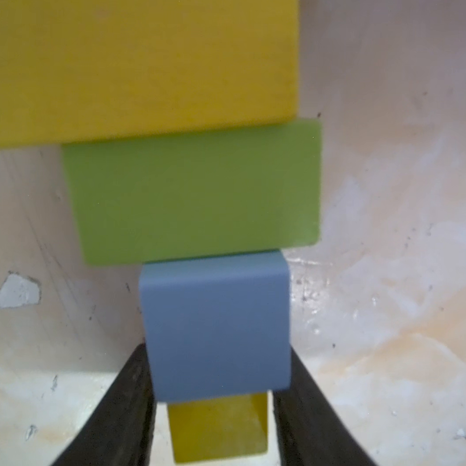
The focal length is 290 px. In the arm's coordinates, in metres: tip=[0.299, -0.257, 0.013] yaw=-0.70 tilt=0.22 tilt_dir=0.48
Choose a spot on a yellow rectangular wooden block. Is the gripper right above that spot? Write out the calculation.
Yellow rectangular wooden block: pixel (218, 427)
Spot straight below the gripper: (208, 359)
Error right in the image ≈ 0.001 m
Error up in the image ≈ 0.001 m
Image right, in the arm's axes = (cos(yaw), sin(yaw)) = (cos(-0.70), sin(-0.70)) = (0.765, -0.644)
Image up, in the arm's axes = (-sin(yaw), cos(yaw)) = (0.644, 0.765)
Move = error right × image right + error up × image up = 0.001 × (0.765, -0.644) + 0.001 × (0.644, 0.765) = (0.001, 0.000) m
Target = tip + move = (0.299, -0.257) + (0.001, 0.000) = (0.300, -0.257) m
Length of the move = √(0.001² + 0.000²) = 0.001 m
Lined up (within 0.02 m)? 0.001 < 0.02, so yes
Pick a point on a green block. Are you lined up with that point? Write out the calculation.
Green block: pixel (206, 193)
Spot straight below the gripper: (208, 359)
Error right in the image ≈ -0.002 m
Error up in the image ≈ 0.058 m
Image right, in the arm's axes = (cos(yaw), sin(yaw)) = (cos(-0.70), sin(-0.70)) = (0.765, -0.644)
Image up, in the arm's axes = (-sin(yaw), cos(yaw)) = (0.644, 0.765)
Move = error right × image right + error up × image up = -0.002 × (0.765, -0.644) + 0.058 × (0.644, 0.765) = (0.036, 0.046) m
Target = tip + move = (0.299, -0.257) + (0.036, 0.046) = (0.335, -0.211) m
Length of the move = √(0.036² + 0.046²) = 0.058 m
Lined up (within 0.02 m)? 0.058 ≥ 0.02, so no
